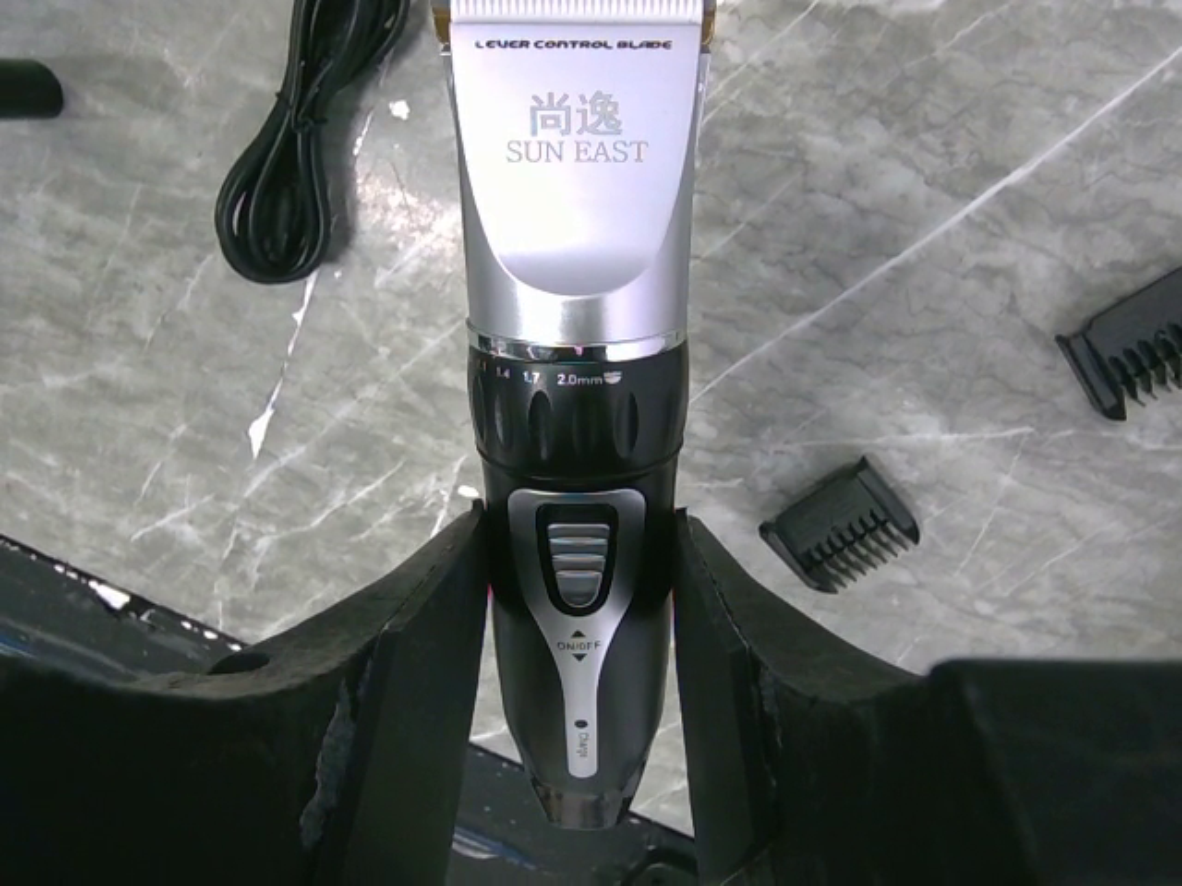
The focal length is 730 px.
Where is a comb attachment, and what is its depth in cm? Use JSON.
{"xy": [846, 526], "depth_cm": 27.9}
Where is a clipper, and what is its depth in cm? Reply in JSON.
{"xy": [577, 93], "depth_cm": 10.6}
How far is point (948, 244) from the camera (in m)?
0.238
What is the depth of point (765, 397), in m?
0.267
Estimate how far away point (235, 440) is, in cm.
29.6
